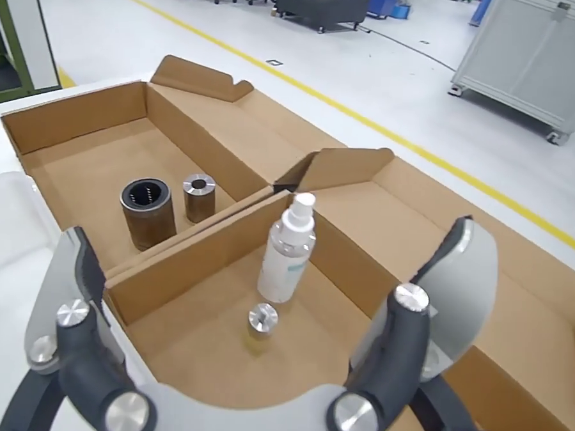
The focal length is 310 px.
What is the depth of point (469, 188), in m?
1.586
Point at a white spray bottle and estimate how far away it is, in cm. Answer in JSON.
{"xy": [290, 246], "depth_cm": 25.8}
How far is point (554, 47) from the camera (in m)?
1.999
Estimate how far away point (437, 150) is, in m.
1.835
